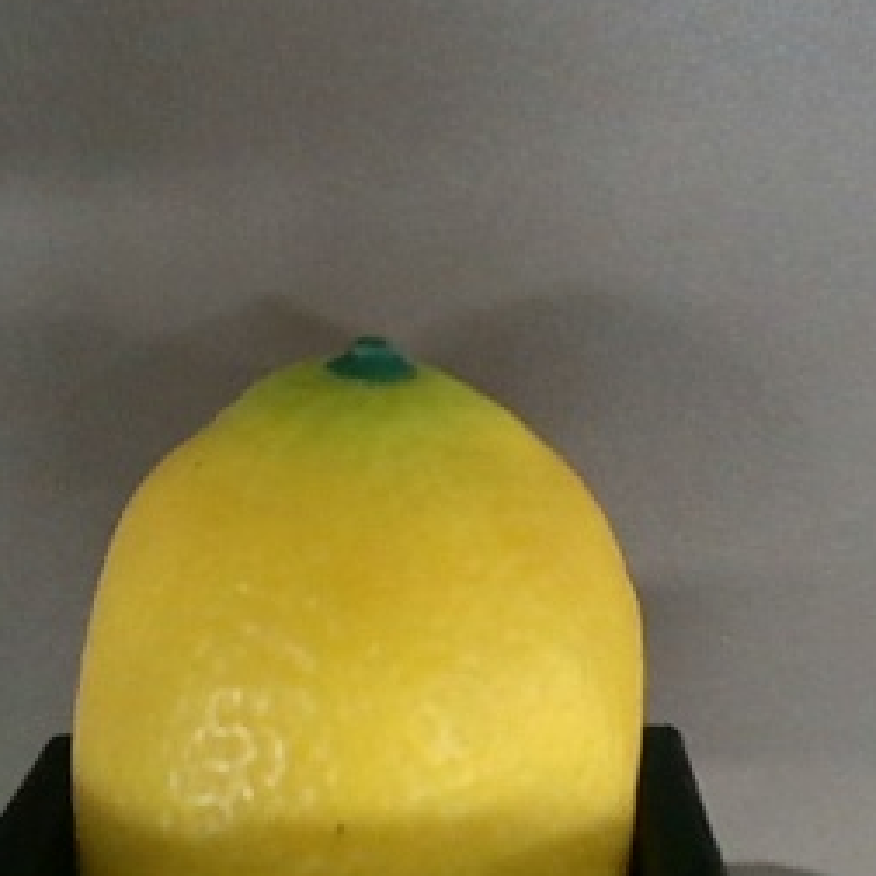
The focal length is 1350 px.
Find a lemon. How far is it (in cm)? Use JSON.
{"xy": [359, 714], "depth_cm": 12.6}
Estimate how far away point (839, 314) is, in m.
0.171
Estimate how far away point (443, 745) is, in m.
0.127
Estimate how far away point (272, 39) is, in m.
0.158
